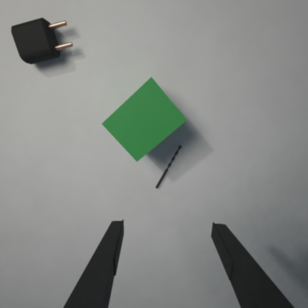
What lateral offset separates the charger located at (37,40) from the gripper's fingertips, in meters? 0.117 m to the left, more or less.
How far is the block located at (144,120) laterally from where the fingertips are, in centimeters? I'd say 1.6 cm to the left.
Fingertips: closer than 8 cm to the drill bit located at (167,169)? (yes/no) no
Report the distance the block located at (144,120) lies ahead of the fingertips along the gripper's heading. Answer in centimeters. Looks like 8.3 cm.
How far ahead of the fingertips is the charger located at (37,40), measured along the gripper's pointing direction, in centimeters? It's 11.2 cm.
